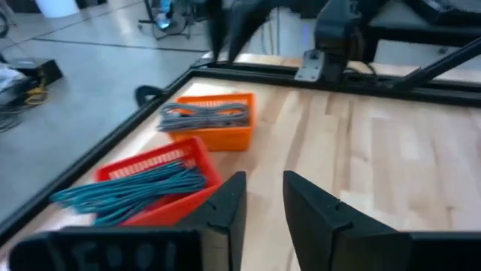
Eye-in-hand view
Along the approach vector, what's the offset from the TCP to the orange bin at (218, 138)? around 28.9 centimeters
Sideways adjustment for the orange bin at (218, 138)? 5.2 centimeters left
